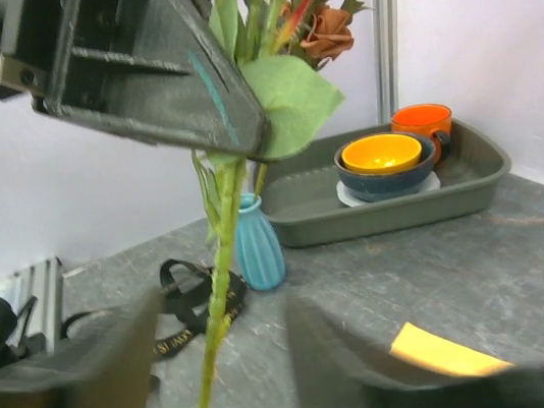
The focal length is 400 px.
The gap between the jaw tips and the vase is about 342 mm.
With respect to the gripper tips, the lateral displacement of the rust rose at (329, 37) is 92 mm to the right.
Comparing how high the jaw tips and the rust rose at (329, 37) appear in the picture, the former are lower.
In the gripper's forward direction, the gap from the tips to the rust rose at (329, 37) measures 272 mm.
